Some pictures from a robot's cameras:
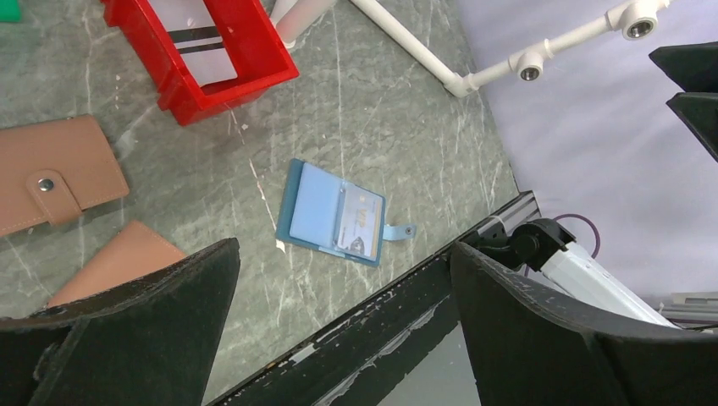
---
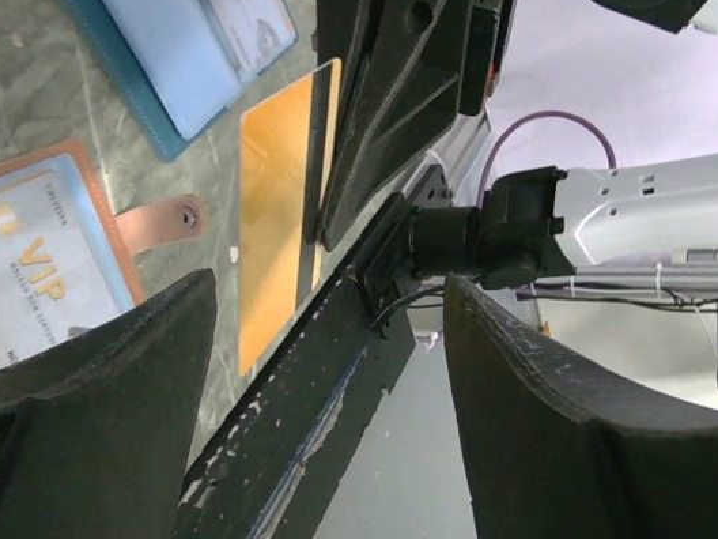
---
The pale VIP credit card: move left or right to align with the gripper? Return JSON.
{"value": "right"}
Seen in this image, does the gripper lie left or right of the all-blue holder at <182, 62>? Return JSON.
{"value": "right"}
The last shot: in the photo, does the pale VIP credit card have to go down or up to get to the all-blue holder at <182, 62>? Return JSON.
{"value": "up"}
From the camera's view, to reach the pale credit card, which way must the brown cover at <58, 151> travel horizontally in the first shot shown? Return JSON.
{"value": "right"}
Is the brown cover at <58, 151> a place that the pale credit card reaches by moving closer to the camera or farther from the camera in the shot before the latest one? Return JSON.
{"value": "closer"}
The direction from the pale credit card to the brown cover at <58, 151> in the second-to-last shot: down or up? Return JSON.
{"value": "up"}
